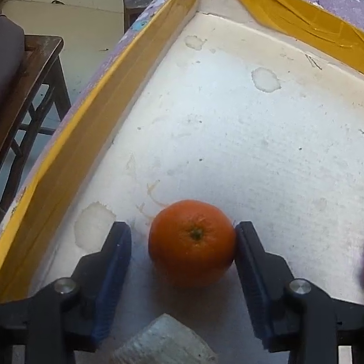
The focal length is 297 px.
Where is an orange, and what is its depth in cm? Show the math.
Location: (192, 242)
Edges: (148, 245), (235, 241)
Apparent span = √((235 − 148)² + (245 − 241)²) = 87 px
Real span ≈ 3.3 cm
Depth = focal length × real span ÷ apparent span = 297 × 3.3 ÷ 87 = 11.3 cm
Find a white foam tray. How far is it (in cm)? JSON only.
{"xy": [281, 109], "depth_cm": 18.4}
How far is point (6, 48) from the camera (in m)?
0.520
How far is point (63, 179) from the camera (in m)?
0.108
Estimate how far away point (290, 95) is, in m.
0.192
